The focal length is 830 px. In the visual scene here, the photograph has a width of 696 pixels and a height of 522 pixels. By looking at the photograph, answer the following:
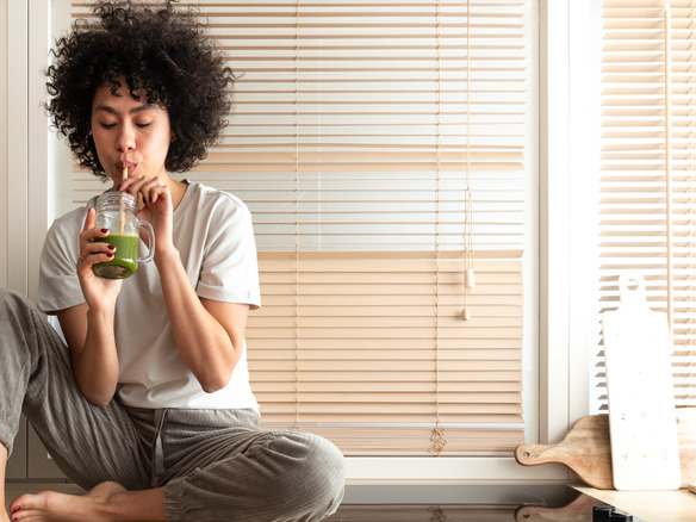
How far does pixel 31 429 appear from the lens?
195 centimetres

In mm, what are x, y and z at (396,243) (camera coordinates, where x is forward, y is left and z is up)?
(2049, -118, 43)

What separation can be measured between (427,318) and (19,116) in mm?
1105

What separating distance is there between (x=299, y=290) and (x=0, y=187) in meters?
0.77

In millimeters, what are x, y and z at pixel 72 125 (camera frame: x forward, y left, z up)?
(1786, 605, 297)

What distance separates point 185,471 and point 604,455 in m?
1.02

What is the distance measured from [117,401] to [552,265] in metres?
1.08

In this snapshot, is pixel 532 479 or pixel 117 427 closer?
pixel 117 427

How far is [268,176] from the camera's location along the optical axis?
204 cm

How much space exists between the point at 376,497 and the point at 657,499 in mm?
625

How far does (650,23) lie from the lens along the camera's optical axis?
2.08 m

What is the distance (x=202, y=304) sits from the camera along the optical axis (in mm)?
1583

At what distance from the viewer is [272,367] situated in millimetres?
2016

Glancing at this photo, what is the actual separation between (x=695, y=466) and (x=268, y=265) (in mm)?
1121

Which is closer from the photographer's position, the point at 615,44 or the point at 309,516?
the point at 309,516

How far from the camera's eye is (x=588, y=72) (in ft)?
6.80

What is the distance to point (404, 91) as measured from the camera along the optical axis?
205 centimetres

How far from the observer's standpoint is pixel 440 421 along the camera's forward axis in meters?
2.04

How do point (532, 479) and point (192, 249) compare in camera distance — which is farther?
point (532, 479)

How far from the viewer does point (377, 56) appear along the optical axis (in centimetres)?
205

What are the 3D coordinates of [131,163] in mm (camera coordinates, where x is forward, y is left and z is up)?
(1573, 416, 187)
